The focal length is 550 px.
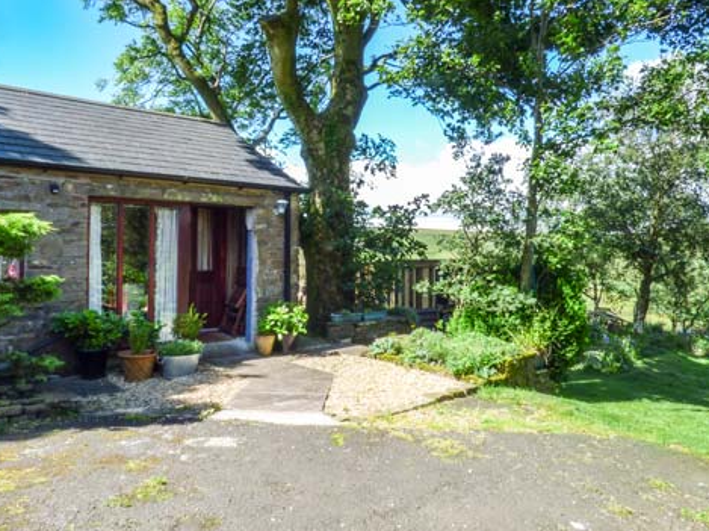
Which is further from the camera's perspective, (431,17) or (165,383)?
(431,17)

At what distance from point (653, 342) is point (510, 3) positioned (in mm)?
12450

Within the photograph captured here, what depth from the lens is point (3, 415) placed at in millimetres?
6038

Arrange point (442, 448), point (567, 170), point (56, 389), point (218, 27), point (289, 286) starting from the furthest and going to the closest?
point (218, 27)
point (289, 286)
point (567, 170)
point (56, 389)
point (442, 448)

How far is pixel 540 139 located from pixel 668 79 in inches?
85.3

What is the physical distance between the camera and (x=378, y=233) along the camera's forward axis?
12.1m

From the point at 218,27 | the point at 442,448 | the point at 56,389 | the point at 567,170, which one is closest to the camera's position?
the point at 442,448

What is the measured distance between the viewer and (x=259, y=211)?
408 inches

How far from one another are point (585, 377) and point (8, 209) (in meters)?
11.6

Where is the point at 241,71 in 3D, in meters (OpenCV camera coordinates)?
(-3.60, -6.15, 17.20)

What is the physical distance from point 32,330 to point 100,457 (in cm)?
372

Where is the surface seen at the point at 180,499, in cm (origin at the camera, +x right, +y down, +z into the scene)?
(-127, 171, 411)

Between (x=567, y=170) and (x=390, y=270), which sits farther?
(x=390, y=270)

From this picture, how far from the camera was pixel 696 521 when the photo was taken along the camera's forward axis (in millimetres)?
3951

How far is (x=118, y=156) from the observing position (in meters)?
8.82

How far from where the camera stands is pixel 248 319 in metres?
10.5

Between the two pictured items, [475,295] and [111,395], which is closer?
[111,395]

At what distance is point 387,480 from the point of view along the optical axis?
456 cm

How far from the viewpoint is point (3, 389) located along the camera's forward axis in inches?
248

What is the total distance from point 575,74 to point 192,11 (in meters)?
13.1

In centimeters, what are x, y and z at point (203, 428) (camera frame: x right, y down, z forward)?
(-158, 170, 584)

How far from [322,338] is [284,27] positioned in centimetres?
731

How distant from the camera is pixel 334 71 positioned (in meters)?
13.1
